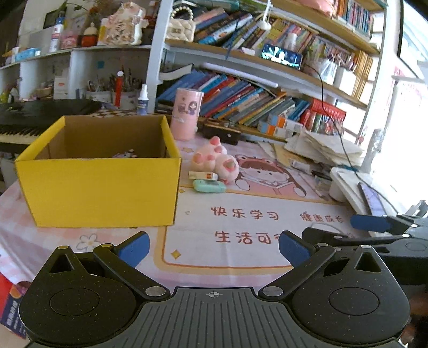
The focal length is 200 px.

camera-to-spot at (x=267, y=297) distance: 6 cm
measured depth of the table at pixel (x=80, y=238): 23 cm
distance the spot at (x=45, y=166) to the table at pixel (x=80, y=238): 11 cm
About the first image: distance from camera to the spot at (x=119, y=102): 65 cm
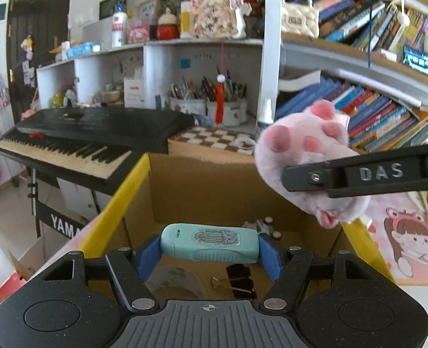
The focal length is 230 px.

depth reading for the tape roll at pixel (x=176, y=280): 22 cm
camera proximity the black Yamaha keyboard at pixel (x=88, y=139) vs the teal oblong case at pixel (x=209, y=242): the teal oblong case
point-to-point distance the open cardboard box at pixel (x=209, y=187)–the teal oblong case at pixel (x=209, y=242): 16 cm
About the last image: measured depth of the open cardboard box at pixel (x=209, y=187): 29 cm
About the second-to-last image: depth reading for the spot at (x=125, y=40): 50 cm
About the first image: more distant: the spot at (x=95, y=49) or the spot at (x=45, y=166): the spot at (x=95, y=49)
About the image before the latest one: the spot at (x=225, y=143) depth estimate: 67 cm
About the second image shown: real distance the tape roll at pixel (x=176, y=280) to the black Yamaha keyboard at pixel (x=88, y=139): 53 cm
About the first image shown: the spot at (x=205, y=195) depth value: 39 cm
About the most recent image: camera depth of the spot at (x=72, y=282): 6 cm
